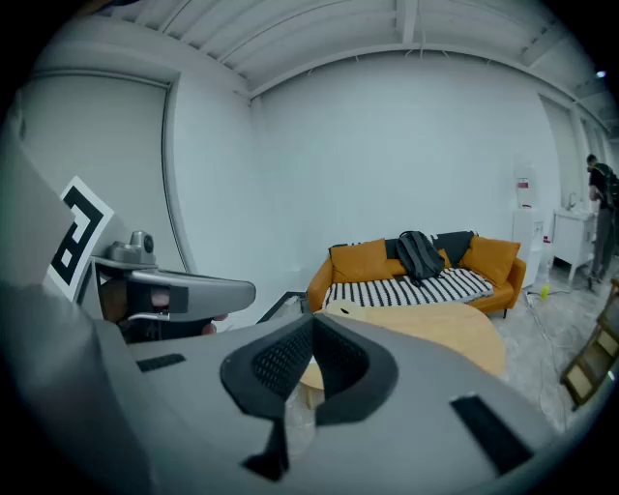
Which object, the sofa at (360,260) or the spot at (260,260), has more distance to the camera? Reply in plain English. Of the two, the sofa at (360,260) and the spot at (260,260), the farther is the spot at (260,260).
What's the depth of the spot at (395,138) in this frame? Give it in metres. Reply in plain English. Looking through the camera, the spot at (395,138) is about 1.081 metres away.
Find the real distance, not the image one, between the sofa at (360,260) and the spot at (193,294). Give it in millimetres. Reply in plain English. A straight line from the sofa at (360,260) to the spot at (193,294) would be 1289 millimetres long.
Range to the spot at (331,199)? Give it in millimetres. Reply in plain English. The z-distance from the camera to the spot at (331,199) is 1455 millimetres.
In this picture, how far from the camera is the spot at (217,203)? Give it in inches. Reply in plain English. The spot at (217,203) has a depth from the camera of 43.8 inches.
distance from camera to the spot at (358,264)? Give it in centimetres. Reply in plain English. From where the picture was taken, the spot at (358,264) is about 124.9 centimetres away.
